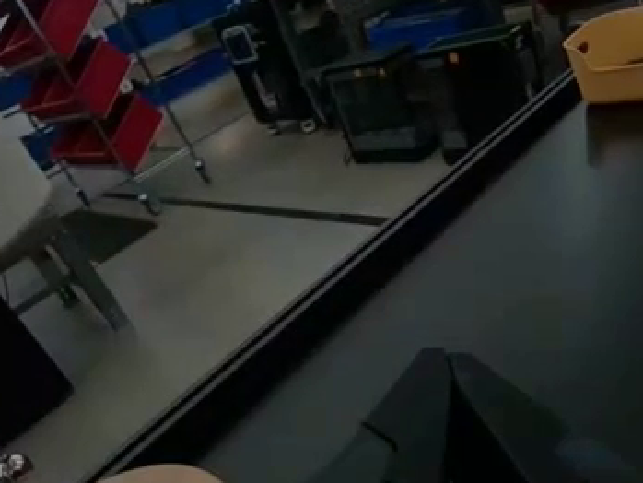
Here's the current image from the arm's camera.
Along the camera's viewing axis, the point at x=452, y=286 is 14.9 inches out.
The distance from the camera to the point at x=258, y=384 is 14.5 inches.
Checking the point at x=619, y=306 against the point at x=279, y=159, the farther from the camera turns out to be the point at x=279, y=159.
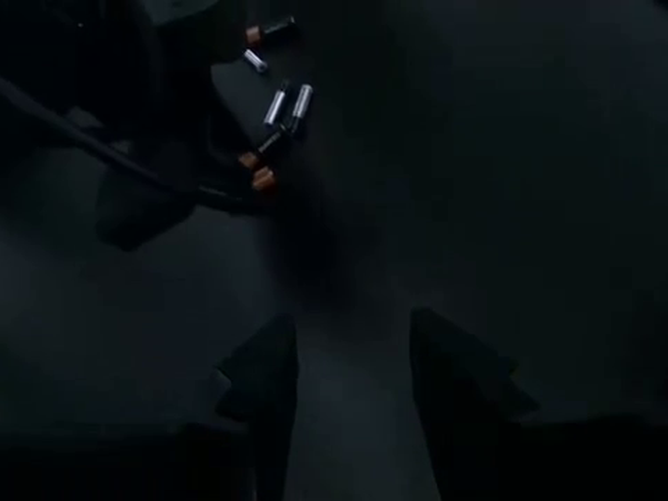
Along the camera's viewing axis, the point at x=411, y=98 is 13.7 inches out.
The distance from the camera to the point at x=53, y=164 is 17.9 inches.
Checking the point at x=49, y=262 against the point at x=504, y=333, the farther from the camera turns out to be the point at x=49, y=262.
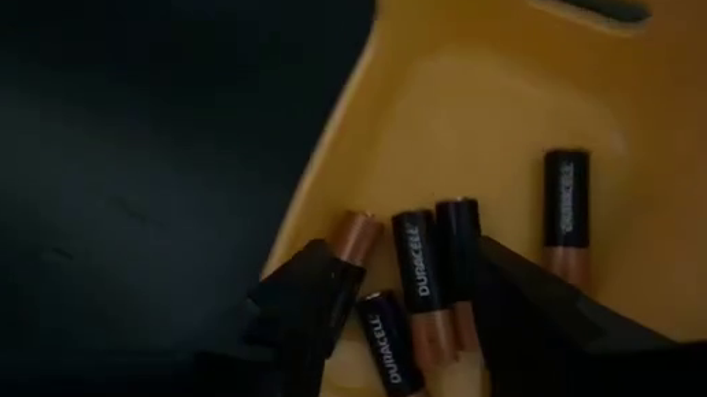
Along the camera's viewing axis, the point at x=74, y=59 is 6.8 inches out.
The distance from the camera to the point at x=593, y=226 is 5.6 inches.
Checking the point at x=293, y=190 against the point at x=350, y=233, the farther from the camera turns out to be the point at x=293, y=190.
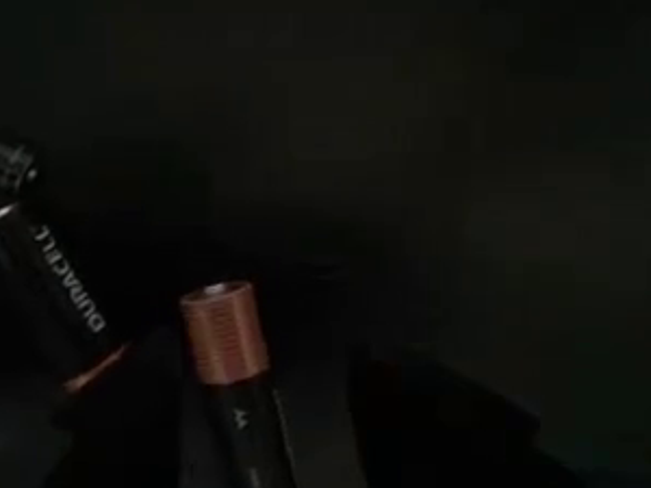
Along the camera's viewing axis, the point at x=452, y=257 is 5.8 inches out.
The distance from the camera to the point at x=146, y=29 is 5.1 inches.
